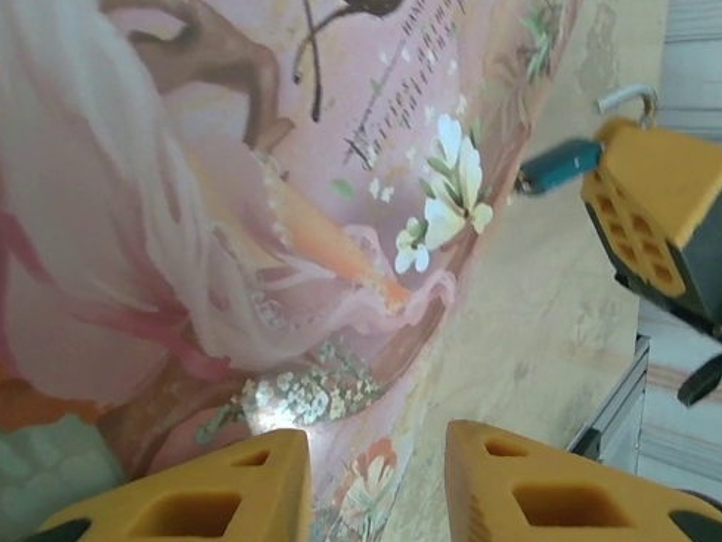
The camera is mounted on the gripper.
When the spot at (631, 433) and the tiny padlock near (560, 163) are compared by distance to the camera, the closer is the tiny padlock near (560, 163).
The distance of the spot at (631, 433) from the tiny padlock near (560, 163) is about 64.4 cm.
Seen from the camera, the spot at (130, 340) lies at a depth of 7.5 cm.
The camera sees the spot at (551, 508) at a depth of 7.3 cm.
